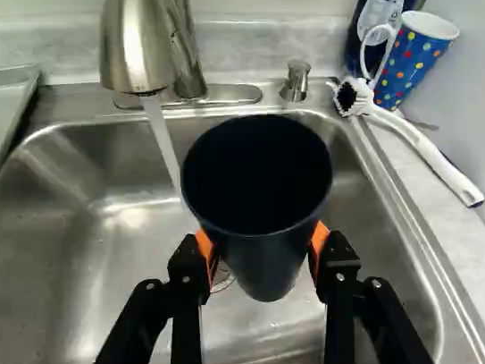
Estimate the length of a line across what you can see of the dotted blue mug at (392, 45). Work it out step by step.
True size ≈ 11.4 cm
Endpoints: (372, 28), (425, 73)
Apparent size = √((425 − 372)² + (73 − 28)²) = 70 px
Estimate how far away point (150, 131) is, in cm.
37.5
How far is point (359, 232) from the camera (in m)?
0.367
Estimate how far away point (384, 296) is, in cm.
11.0
